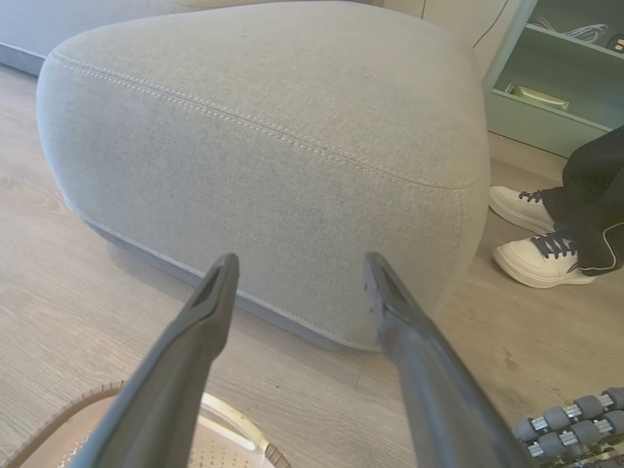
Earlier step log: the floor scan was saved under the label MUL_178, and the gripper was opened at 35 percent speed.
Between the surface at <56, 59> and the surface at <572, 20>, how much farther out is the latter in cm? Round it. Just the number.
Answer: 80
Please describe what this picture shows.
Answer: The picture shows a robot gripper's two dark fingers in front of a large grey upholstered piece of furniture on a wooden-looking floor, with a person's feet visible at the right and part of a basket below.
How far does the camera sit from the point seen at <584, 415> in cm? Round it. Just the number.
Answer: 31
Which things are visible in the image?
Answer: A grey upholstered seat, gripper fingers, a basket, white shoes, dark trousers, a shelf unit with cables, and a device with grey rollers are visible.
Q: distance between the surface at <572, 20> and the point seen at <584, 415> in cm? Round it. Just the number.
Answer: 148
The surface at <65, 261> closer than 30 cm to the lens? True or false?
Answer: false
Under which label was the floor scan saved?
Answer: The floor scan was saved under the label MUL_178.
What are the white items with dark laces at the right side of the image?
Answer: They are a pair of shoes being worn by a person.
